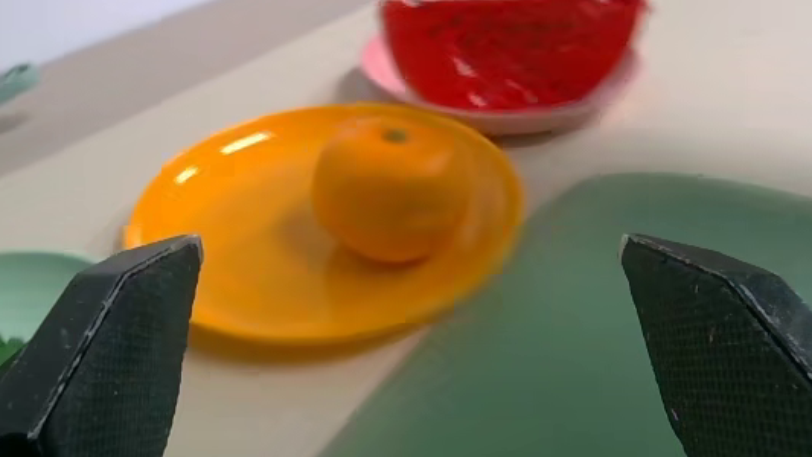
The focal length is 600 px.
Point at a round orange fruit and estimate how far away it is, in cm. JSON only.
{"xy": [389, 182], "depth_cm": 26.6}
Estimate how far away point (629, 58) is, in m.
0.410
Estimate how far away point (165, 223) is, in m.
0.332
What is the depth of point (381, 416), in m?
0.216
